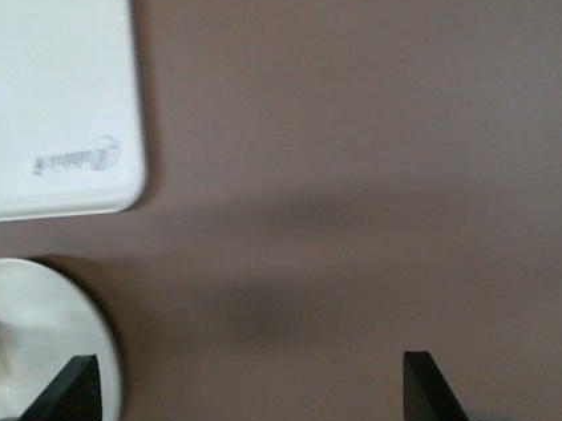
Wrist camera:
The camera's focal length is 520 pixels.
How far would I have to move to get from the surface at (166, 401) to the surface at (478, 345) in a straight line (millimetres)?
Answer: Around 252 mm
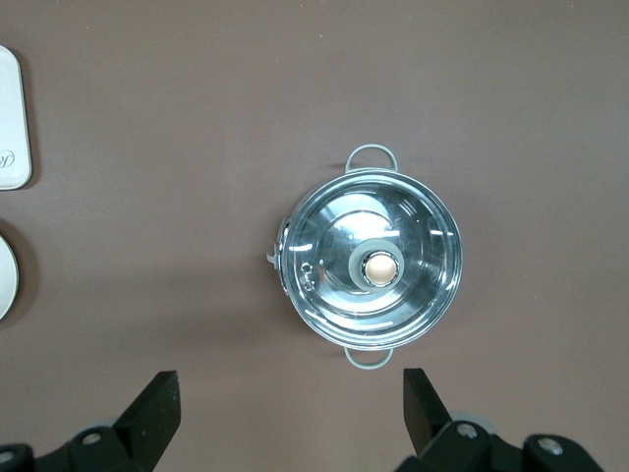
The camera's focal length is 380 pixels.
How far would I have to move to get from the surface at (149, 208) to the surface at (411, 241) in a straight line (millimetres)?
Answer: Around 426 mm
